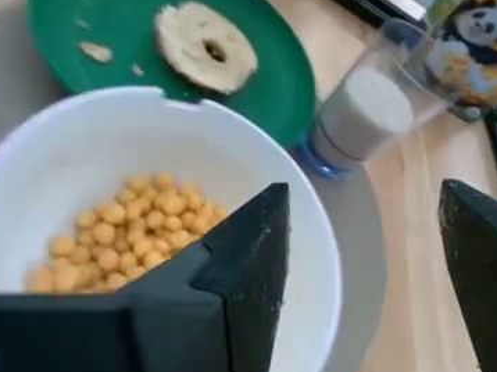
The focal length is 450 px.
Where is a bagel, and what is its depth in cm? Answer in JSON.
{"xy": [206, 47], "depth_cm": 41.5}
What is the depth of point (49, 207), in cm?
23.9
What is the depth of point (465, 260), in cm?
9.1
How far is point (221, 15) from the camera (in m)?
0.442
